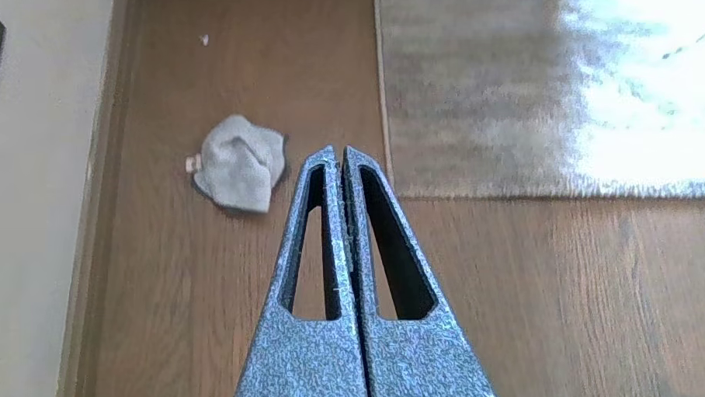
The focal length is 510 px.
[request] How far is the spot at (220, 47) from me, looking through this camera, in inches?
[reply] 31.2 in.
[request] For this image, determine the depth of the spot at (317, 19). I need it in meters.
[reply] 0.828 m.
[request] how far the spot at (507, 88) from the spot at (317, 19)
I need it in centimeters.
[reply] 32.1 cm.
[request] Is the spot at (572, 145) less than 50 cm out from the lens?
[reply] No.
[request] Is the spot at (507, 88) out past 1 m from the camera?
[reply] No.
